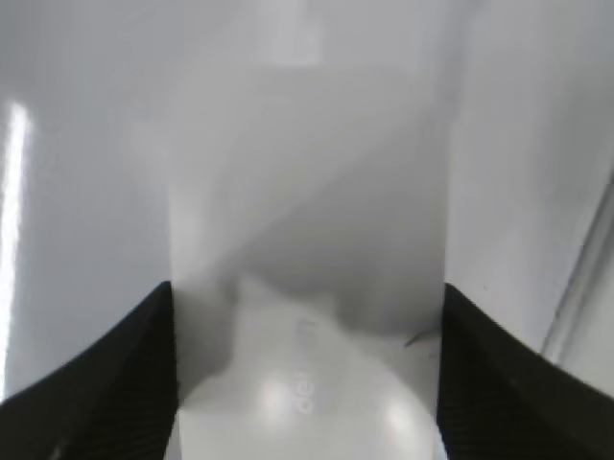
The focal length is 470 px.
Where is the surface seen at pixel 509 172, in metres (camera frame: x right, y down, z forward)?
(0.101, -0.020, 0.238)

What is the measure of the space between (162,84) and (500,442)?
21.0cm

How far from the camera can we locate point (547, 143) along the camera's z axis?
0.769ft

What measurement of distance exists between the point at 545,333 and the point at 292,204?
211mm

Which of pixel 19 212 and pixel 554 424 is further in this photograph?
pixel 19 212

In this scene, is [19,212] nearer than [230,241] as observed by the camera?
No

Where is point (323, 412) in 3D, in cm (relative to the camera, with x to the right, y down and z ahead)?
(0.3, 4.8, 11.2)

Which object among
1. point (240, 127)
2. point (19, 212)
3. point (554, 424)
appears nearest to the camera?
point (554, 424)

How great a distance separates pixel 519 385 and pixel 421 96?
178 millimetres

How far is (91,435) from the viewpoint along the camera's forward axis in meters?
0.065

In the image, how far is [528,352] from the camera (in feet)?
0.280

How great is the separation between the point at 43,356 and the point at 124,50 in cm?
17.2

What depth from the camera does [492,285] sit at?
0.825 ft

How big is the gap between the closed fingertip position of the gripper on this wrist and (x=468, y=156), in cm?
15.1

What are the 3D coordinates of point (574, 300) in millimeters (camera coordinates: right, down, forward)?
(140, 47, 251)

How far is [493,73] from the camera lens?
227 millimetres

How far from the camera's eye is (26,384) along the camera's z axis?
10.55 inches

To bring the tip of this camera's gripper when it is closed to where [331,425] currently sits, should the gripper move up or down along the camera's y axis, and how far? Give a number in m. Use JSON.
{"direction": "down", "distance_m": 0.026}

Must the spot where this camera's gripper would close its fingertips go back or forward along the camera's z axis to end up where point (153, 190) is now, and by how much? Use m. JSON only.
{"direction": "forward", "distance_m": 0.121}

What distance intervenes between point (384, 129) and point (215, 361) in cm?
6.6

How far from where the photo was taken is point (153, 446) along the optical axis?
92 mm

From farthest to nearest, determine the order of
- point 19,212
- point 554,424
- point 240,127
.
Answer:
point 19,212
point 240,127
point 554,424

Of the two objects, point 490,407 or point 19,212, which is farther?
point 19,212

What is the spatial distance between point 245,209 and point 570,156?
197mm

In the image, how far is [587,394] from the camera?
72mm

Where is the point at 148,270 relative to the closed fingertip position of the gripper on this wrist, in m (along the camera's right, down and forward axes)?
(-0.085, 0.006, 0.131)

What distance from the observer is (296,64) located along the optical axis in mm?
227
